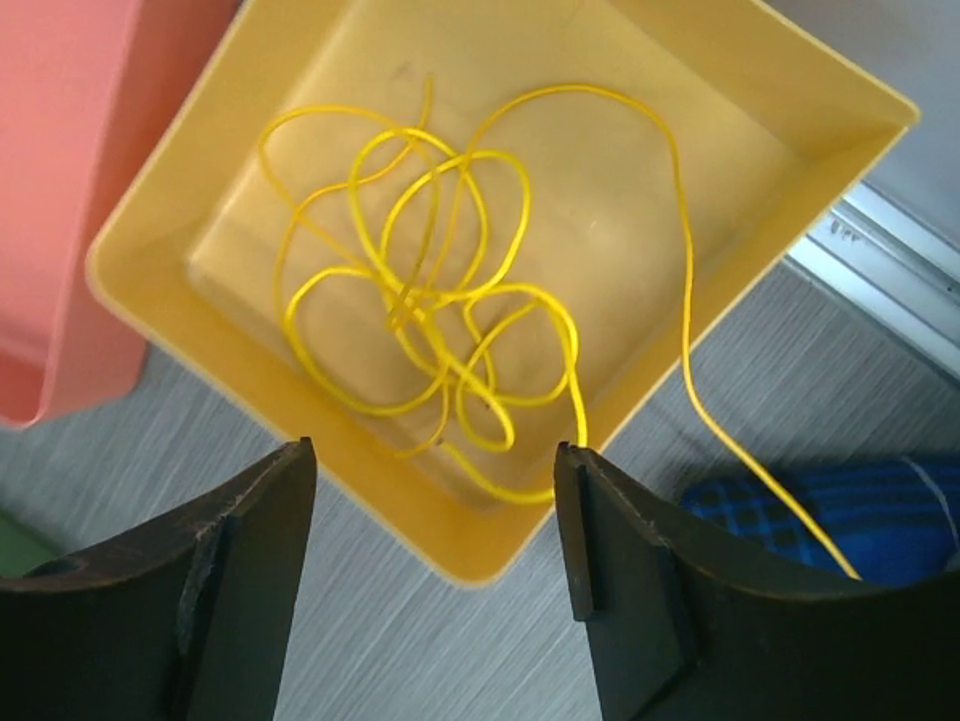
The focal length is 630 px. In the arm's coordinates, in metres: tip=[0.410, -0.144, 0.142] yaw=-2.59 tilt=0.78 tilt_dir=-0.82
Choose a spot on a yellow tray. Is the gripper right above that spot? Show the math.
Yellow tray: pixel (779, 124)
Spot straight below the gripper: (487, 405)
Gap right in the picture ≈ 0.101 m
Gap up in the picture ≈ 0.101 m
Picture right, in the arm's axes = (cos(yaw), sin(yaw)) = (cos(-2.59), sin(-2.59)) = (-0.852, -0.524)
Picture up, in the arm's axes = (-sin(yaw), cos(yaw)) = (0.524, -0.852)
Move = gap right · picture right + gap up · picture up = 0.101 · (-0.852, -0.524) + 0.101 · (0.524, -0.852) = (-0.033, -0.139) m
Target = tip + move = (0.410, -0.144) + (-0.033, -0.139) = (0.377, -0.283) m
Length of the move = √((-0.033)² + (-0.139)²) = 0.143 m
Lined up (within 0.02 m)? 0.143 ≥ 0.02, so no
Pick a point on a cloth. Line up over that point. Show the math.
Cloth: pixel (890, 513)
Spot straight below the gripper: (487, 405)
Gap right in the picture ≈ 0.140 m
Gap up in the picture ≈ -0.033 m
Picture right, in the arm's axes = (cos(yaw), sin(yaw)) = (cos(-2.59), sin(-2.59)) = (-0.852, -0.524)
Picture up, in the arm's axes = (-sin(yaw), cos(yaw)) = (0.524, -0.852)
Move = gap right · picture right + gap up · picture up = 0.140 · (-0.852, -0.524) + (-0.033) · (0.524, -0.852) = (-0.137, -0.045) m
Target = tip + move = (0.410, -0.144) + (-0.137, -0.045) = (0.273, -0.189) m
Length of the move = √((-0.137)² + (-0.045)²) = 0.144 m
Lined up before the move (within 0.02 m)? 0.144 ≥ 0.02, so no
